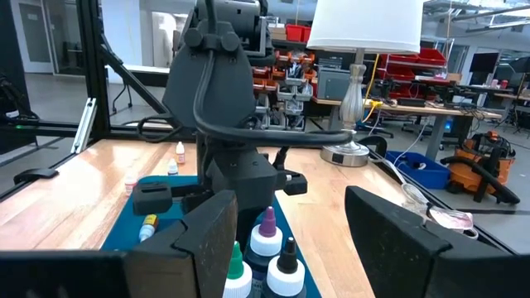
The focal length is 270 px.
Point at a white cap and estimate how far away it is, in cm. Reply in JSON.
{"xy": [286, 284], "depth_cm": 19.0}
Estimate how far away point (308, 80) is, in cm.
230.2
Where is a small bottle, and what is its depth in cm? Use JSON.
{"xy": [150, 224], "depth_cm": 35.8}
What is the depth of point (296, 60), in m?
2.218
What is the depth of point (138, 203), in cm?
23.0
